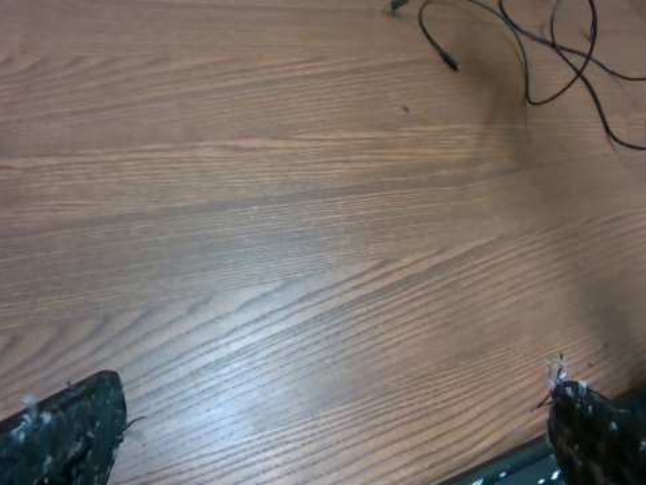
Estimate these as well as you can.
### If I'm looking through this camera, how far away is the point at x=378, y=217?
0.469 metres

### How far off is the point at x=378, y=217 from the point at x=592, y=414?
0.396 metres

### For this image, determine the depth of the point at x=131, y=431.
0.325 metres

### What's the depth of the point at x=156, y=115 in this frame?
0.453 metres

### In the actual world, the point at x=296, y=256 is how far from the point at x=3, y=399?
0.247 metres

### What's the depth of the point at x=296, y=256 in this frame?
0.423 metres

